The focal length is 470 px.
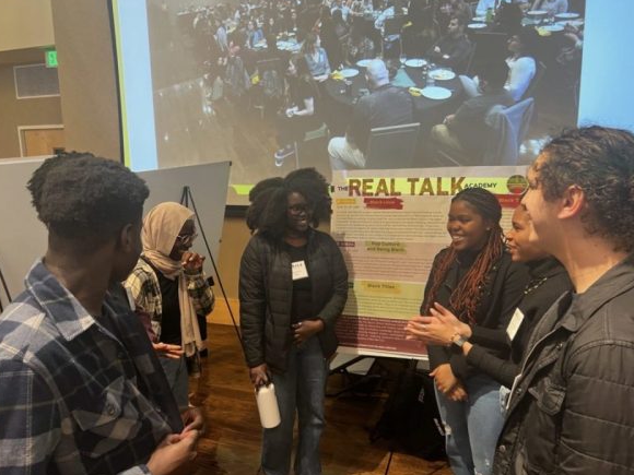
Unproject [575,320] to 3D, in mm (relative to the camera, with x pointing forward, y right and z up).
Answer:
(823, 451, -145)

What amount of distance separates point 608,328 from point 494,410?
0.98 metres

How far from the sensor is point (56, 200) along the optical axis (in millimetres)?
849

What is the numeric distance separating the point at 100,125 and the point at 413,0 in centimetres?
271

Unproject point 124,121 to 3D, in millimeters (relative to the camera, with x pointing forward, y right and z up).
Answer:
(3952, -1625, 976)

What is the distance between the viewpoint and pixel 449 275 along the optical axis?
180 centimetres

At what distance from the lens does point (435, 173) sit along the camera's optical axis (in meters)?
2.21

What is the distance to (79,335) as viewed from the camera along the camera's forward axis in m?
0.82

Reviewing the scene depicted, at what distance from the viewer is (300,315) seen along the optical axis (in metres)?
2.01

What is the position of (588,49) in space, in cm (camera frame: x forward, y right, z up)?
(261, 150, 104)

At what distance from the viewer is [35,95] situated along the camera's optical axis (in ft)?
17.8

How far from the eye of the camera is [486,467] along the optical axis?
162 cm

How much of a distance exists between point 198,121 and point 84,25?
49.8 inches

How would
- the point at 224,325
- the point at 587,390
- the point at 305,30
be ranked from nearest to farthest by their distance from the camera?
the point at 587,390
the point at 305,30
the point at 224,325

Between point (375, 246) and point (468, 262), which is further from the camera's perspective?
point (375, 246)

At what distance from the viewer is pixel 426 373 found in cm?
258

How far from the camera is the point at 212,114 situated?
3646 millimetres

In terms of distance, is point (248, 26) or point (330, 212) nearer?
point (330, 212)

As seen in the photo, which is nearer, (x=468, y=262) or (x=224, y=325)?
(x=468, y=262)

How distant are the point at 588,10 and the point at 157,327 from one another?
9.03ft

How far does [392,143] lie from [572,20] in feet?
3.93

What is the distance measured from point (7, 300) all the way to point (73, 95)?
2.66 metres

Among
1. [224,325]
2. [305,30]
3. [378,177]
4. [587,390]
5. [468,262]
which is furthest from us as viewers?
[224,325]
